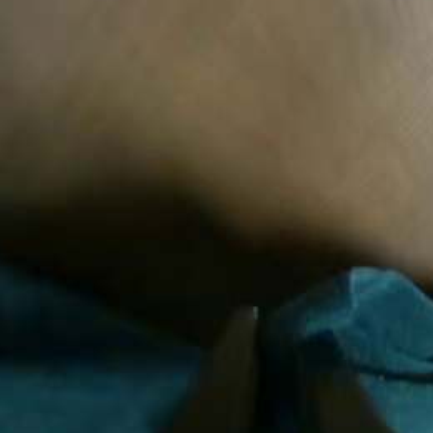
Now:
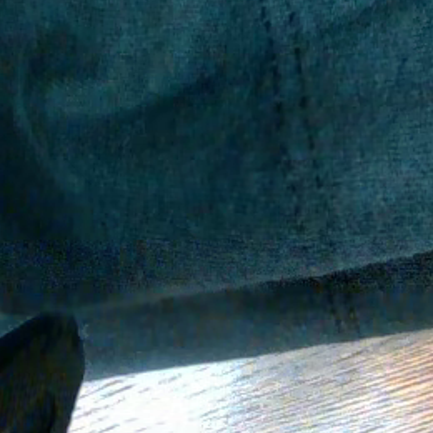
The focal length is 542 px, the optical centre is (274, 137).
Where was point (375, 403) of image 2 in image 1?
out of view
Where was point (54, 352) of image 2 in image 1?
on the gripper
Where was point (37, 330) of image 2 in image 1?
on the gripper
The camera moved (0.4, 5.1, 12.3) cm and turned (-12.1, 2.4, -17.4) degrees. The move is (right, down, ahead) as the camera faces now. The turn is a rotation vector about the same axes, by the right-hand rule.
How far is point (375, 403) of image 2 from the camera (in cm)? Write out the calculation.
Same point in image 1: out of view, so can't triangulate
Depth by eye ≈ 11.7 cm
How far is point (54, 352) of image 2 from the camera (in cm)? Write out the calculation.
Same point in image 1: it moves with the camera, so can't triangulate
Depth by eye ≈ 8.4 cm
